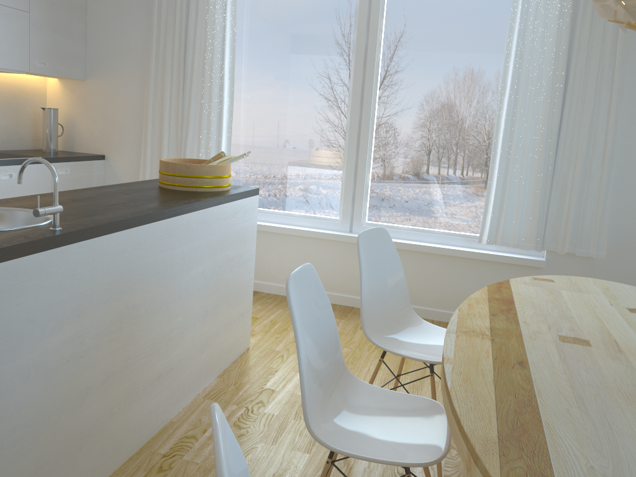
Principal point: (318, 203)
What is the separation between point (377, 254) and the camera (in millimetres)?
2426

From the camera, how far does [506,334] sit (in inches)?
67.3

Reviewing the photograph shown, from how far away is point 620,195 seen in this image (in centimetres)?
354

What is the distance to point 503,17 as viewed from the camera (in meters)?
3.70

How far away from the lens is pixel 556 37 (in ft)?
11.3

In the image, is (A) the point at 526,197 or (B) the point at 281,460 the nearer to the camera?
(B) the point at 281,460

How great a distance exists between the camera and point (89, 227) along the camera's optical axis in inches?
69.0

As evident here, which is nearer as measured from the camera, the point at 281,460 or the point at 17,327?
the point at 17,327

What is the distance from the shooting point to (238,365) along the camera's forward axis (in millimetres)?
2997

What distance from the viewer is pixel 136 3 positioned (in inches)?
171

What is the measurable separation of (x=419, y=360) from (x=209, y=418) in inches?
39.5

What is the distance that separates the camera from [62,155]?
423cm

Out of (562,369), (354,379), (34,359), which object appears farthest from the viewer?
(354,379)

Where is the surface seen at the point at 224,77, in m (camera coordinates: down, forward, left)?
(-0.95, 4.12, 0.70)

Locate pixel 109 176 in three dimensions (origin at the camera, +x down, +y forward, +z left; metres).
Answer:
(-0.23, 4.59, 1.75)

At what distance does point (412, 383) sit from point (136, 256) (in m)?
1.67

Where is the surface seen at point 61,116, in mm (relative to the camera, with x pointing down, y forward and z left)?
(-740, 4654, 2169)

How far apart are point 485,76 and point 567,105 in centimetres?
57

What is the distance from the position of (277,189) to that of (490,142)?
1618 millimetres

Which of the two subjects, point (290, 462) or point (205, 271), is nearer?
point (290, 462)

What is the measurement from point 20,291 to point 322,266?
9.18 feet

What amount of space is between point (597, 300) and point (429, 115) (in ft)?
6.70

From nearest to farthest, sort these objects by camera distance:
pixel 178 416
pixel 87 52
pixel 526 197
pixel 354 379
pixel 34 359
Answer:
1. pixel 34 359
2. pixel 354 379
3. pixel 178 416
4. pixel 526 197
5. pixel 87 52
